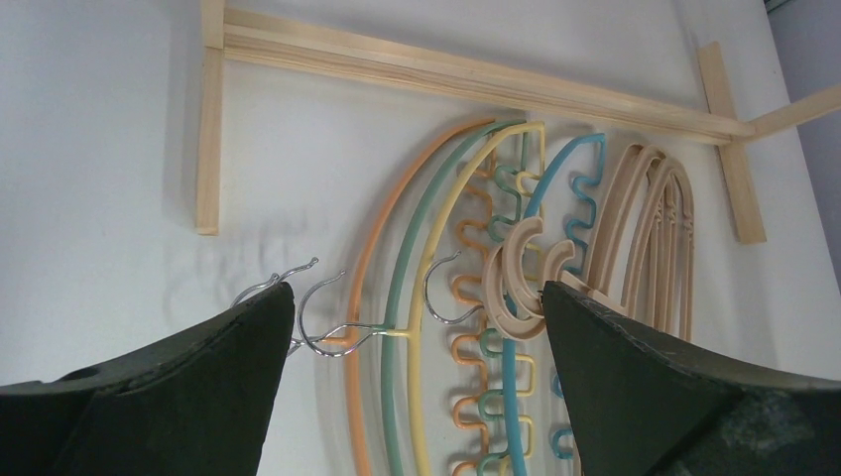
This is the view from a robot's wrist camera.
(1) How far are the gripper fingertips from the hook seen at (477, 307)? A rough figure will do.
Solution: About 20cm
